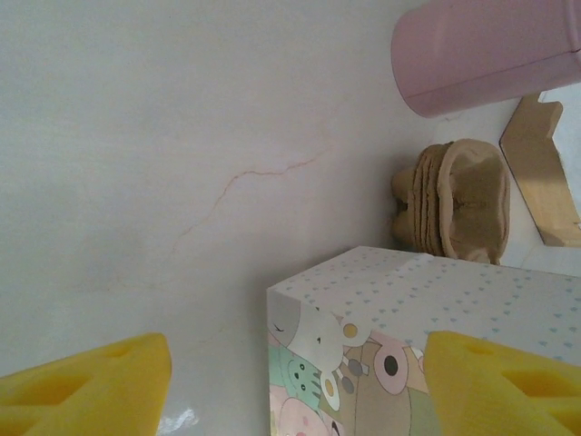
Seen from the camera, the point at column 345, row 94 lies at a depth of 297 millimetres.
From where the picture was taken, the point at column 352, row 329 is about 170 millimetres away.
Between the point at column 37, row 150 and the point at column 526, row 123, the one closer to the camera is the point at column 37, row 150.
